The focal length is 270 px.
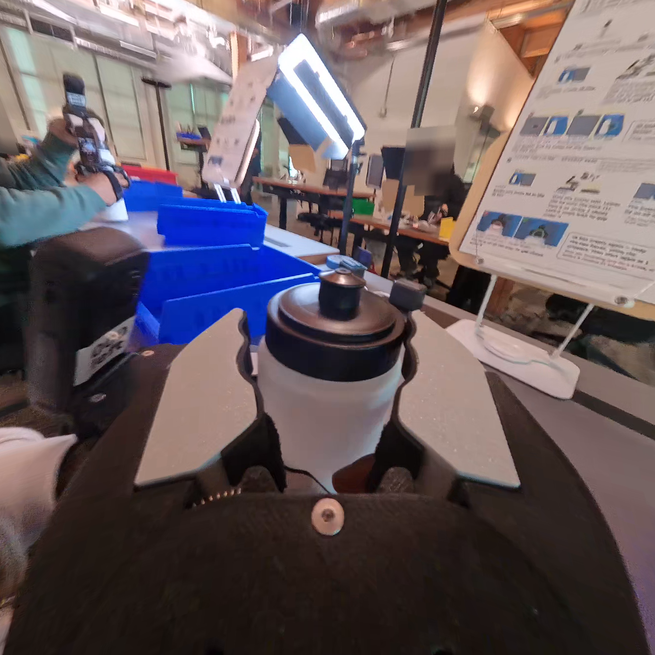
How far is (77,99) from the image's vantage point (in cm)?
71.6

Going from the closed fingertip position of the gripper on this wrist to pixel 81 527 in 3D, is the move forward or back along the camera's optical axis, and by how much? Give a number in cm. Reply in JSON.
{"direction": "back", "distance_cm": 9.3}

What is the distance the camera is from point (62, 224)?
0.641 metres

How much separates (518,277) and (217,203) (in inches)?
34.96

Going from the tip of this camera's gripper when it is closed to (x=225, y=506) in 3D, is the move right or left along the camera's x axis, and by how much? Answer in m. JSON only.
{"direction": "left", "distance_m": 0.017}

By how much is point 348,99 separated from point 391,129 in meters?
5.027

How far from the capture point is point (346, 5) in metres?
3.233

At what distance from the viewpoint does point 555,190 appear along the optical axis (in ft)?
1.400

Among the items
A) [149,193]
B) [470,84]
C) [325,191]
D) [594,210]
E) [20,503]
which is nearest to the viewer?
[20,503]

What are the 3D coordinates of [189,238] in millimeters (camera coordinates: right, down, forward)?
(-384, -247, 767)

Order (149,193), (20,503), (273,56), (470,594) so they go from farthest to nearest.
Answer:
(149,193) → (273,56) → (20,503) → (470,594)

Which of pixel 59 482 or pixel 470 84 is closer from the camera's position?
pixel 59 482

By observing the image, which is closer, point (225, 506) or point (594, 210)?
point (225, 506)

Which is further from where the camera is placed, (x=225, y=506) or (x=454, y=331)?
(x=454, y=331)

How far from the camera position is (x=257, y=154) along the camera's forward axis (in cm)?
406.6

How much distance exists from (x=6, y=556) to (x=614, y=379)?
791mm

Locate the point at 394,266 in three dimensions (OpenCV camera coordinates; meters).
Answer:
(0.876, -0.800, 3.590)

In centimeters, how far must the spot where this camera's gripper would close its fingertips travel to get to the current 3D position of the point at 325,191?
252.9

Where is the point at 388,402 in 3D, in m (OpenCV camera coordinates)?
(0.028, 0.035, 0.128)

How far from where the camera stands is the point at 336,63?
16.262ft

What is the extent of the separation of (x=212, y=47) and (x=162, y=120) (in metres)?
1.482

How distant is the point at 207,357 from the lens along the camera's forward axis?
93 mm

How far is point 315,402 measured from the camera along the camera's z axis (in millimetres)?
115

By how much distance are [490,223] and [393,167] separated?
1.674 m

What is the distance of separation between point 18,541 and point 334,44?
5.867 metres

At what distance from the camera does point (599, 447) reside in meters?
0.352

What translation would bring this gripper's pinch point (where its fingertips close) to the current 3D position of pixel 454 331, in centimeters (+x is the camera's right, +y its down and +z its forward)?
(27.2, 1.7, 44.0)
